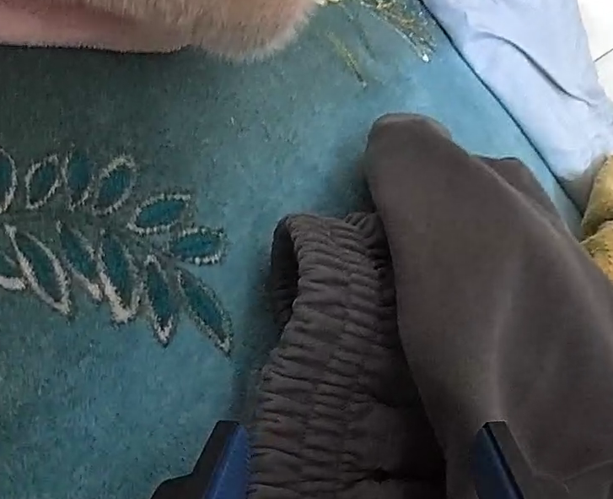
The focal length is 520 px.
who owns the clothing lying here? can't tell from the photo
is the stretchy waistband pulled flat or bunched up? it's bunched up in gathers.
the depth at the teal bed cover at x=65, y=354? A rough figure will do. around 12 cm
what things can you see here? there's a dark grey garment with a gathered waistband, a teal cover with a leaf pattern, some light blue fabric, something yellow at the right edge, something pale and fuzzy at the top, and the gripper's tips.
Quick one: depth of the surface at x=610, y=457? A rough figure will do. around 15 cm
